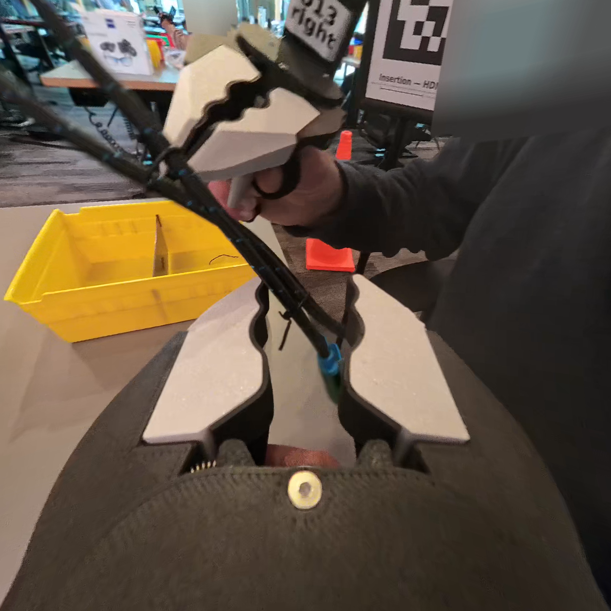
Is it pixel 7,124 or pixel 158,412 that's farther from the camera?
pixel 7,124

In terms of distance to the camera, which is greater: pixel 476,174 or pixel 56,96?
pixel 56,96

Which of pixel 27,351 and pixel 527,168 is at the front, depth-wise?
pixel 527,168

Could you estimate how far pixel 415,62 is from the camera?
52.3 centimetres

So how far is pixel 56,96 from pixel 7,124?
138.3 centimetres

